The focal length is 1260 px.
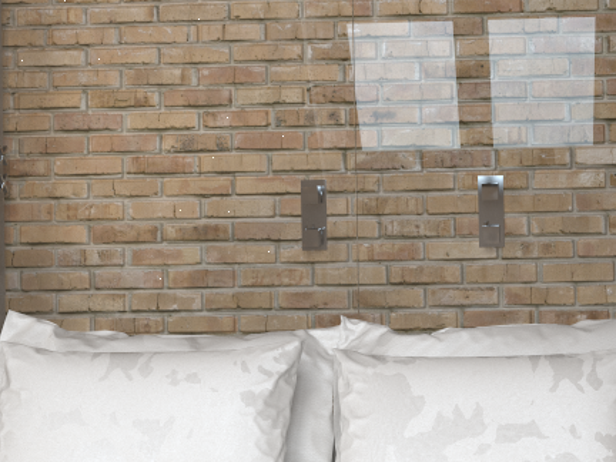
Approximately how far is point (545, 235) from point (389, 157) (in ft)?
1.53

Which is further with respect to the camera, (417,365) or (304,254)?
(304,254)

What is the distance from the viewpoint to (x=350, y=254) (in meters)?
3.41

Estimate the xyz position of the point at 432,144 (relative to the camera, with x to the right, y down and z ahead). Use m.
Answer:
(0.33, -0.23, 3.36)

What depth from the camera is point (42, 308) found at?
140 inches

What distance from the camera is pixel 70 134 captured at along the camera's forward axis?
353cm

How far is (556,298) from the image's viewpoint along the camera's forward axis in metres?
3.32

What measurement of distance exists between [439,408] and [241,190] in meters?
0.94

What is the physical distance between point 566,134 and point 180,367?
1.17 meters

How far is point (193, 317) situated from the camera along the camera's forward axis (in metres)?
3.49

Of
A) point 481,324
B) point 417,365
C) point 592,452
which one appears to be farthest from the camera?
point 481,324

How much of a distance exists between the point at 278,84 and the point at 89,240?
667mm

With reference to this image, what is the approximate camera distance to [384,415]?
9.29 ft

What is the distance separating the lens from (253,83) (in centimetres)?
344

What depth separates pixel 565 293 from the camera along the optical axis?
3316mm

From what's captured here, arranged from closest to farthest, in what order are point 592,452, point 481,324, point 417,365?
point 592,452 → point 417,365 → point 481,324

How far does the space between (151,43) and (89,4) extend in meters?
0.20

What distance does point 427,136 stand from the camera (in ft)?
11.0

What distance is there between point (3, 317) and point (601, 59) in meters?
1.76

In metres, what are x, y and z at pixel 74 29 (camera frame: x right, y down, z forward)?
(-0.63, -0.55, 3.52)

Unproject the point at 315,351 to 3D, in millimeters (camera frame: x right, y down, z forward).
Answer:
(22, 300, 3209)

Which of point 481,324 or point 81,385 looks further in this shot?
point 481,324

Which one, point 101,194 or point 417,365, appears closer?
point 417,365
